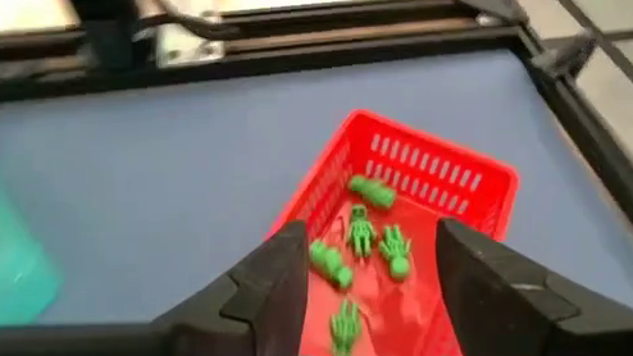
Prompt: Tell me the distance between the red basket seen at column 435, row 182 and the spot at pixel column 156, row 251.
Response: 194 millimetres.

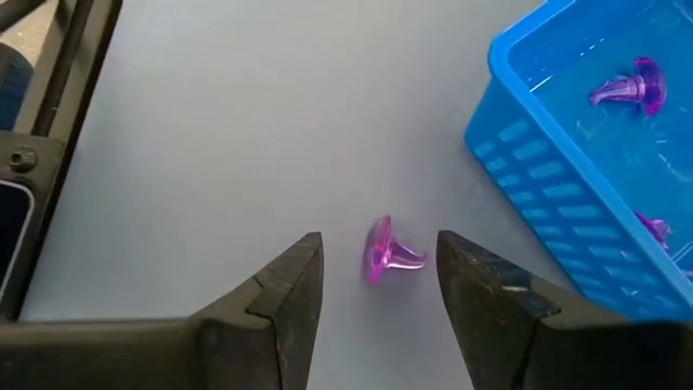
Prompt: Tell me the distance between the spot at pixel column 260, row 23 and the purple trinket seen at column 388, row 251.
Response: 105 millimetres.

